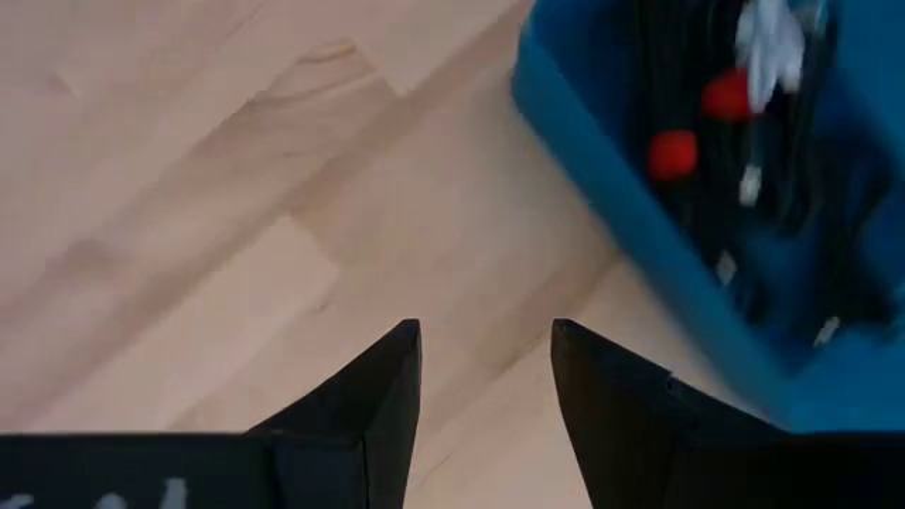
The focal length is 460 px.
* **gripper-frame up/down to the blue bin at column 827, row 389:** down: 107 mm
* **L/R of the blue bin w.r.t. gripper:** right
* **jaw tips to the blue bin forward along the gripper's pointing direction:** 123 mm
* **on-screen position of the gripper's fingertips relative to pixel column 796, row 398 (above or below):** above
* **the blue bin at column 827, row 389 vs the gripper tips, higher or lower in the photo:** lower
